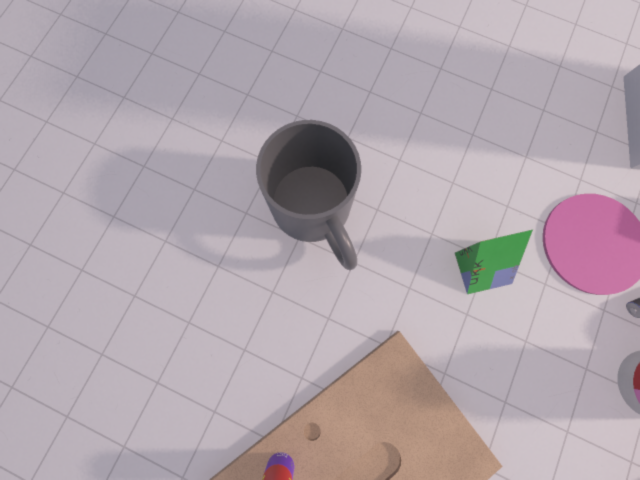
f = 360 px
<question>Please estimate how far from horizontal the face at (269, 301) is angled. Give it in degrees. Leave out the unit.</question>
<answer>0</answer>
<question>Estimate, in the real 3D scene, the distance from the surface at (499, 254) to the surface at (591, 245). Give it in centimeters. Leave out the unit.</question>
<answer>10.3</answer>
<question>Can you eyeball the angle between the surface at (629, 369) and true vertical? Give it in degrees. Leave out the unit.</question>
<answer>0</answer>
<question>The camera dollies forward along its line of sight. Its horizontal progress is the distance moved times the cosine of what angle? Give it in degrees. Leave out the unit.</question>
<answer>79</answer>
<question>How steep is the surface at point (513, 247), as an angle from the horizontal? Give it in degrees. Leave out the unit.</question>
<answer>54</answer>
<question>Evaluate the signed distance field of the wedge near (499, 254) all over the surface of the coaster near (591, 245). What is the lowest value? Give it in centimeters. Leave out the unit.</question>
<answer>3.6</answer>
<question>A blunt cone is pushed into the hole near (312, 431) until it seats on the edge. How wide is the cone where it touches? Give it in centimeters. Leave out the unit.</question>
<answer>1.3</answer>
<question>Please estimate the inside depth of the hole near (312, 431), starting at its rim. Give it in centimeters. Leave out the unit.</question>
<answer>0.4</answer>
